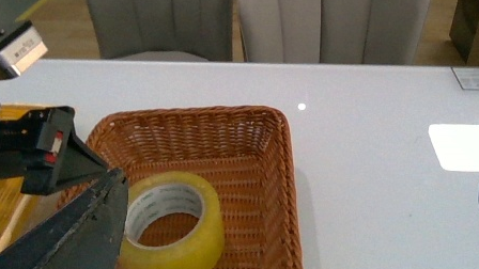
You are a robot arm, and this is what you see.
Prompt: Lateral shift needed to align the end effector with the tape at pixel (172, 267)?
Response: Left 95 mm

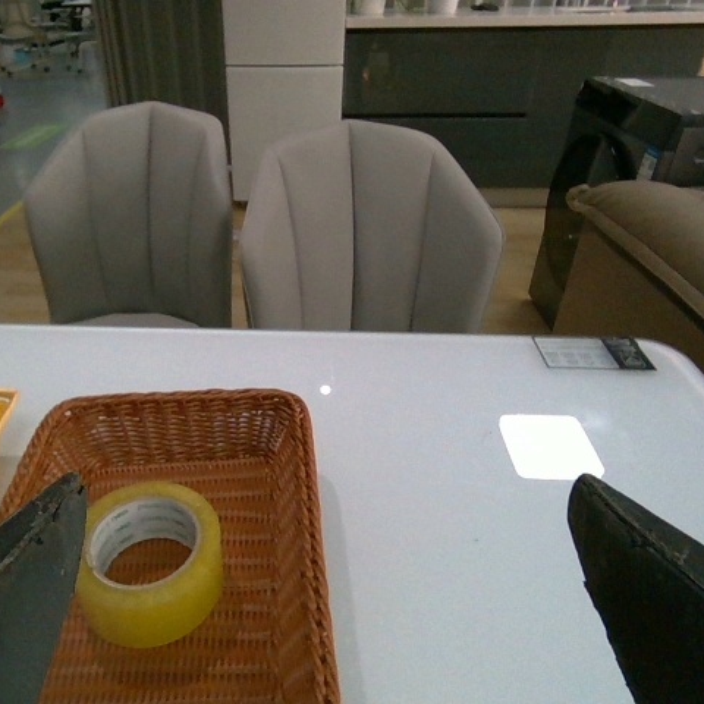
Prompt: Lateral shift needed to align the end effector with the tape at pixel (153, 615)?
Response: Left 91 mm

